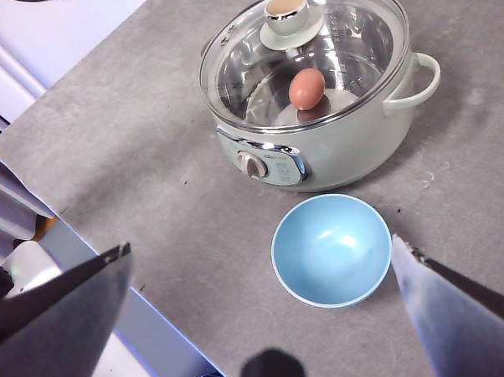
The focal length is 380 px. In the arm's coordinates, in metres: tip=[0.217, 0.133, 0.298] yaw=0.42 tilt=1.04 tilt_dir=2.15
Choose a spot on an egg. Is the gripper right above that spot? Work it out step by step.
Egg: pixel (306, 91)
Going straight down, the gripper lands: below the picture
Gap right in the picture ~ 0.001 m
Gap up in the picture ~ 0.306 m
Picture right, in the arm's axes = (cos(yaw), sin(yaw)) = (cos(0.42), sin(0.42)) = (0.913, 0.408)
Picture up, in the arm's axes = (-sin(yaw), cos(yaw)) = (-0.408, 0.913)
Move = gap right * picture right + gap up * picture up = 0.001 * (0.913, 0.408) + 0.306 * (-0.408, 0.913) = (-0.124, 0.280) m
New position = tip + move = (0.217, 0.133) + (-0.124, 0.280) = (0.093, 0.413) m
Length of the move = sqrt((-0.124)**2 + 0.280**2) = 0.306 m
Lined up (within 0.02 m)? 0.306 >= 0.02, so no
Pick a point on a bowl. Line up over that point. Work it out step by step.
Bowl: pixel (331, 244)
Going straight down, the gripper lands: below the picture
Gap right in the picture ~ 0.007 m
Gap up in the picture ~ 0.140 m
Picture right, in the arm's axes = (cos(yaw), sin(yaw)) = (cos(0.42), sin(0.42)) = (0.913, 0.408)
Picture up, in the arm's axes = (-sin(yaw), cos(yaw)) = (-0.408, 0.913)
Move = gap right * picture right + gap up * picture up = 0.007 * (0.913, 0.408) + 0.140 * (-0.408, 0.913) = (-0.051, 0.131) m
New position = tip + move = (0.217, 0.133) + (-0.051, 0.131) = (0.166, 0.264) m
Length of the move = sqrt((-0.051)**2 + 0.131**2) = 0.141 m
Lined up already (within 0.02 m)? 0.141 >= 0.02, so no
